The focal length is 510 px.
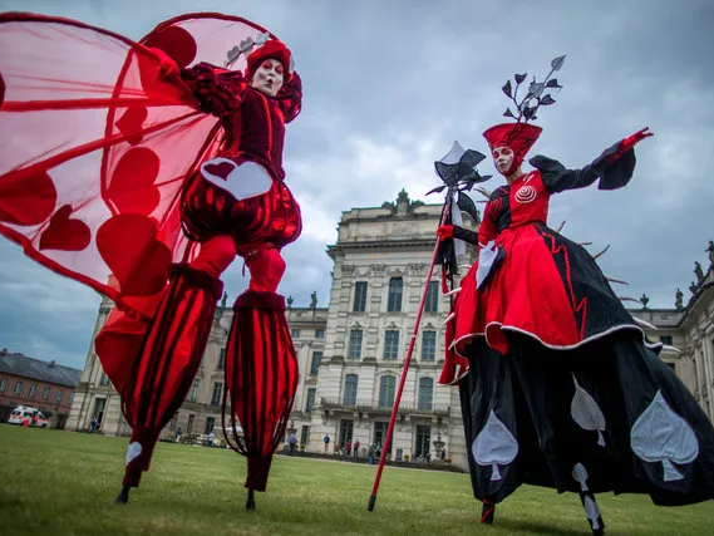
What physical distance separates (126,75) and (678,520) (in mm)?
6140

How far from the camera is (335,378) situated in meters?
32.8

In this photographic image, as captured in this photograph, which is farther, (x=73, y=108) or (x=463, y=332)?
(x=463, y=332)

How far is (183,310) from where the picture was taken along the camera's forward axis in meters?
2.59

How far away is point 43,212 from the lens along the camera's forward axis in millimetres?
2637

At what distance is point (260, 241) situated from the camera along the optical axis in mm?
3046

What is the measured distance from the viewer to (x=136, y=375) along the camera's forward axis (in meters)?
2.45

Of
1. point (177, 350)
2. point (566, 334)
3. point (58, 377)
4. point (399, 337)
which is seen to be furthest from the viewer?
point (58, 377)

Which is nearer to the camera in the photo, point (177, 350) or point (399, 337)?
point (177, 350)

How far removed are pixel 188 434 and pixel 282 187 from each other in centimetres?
3997

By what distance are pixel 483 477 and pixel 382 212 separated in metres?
32.4

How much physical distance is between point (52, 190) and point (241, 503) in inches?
77.9

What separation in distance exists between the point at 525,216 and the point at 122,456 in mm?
6547

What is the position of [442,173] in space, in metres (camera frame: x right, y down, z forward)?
(0.80, -0.88, 4.76)

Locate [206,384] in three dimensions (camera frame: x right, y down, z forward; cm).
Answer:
(-1289, 1001, 4394)

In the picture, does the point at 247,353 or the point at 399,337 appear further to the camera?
the point at 399,337

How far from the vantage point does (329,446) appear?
1239 inches

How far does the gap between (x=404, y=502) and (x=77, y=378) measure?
78872 mm

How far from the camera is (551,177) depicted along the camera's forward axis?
3.69 meters

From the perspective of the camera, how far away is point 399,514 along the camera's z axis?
328 centimetres

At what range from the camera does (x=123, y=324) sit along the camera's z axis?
9.16 ft

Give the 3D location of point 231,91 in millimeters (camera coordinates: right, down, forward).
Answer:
(-720, -1016, 2945)

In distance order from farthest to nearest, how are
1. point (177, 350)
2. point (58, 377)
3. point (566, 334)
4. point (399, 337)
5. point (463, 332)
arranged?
point (58, 377) > point (399, 337) > point (463, 332) > point (566, 334) > point (177, 350)
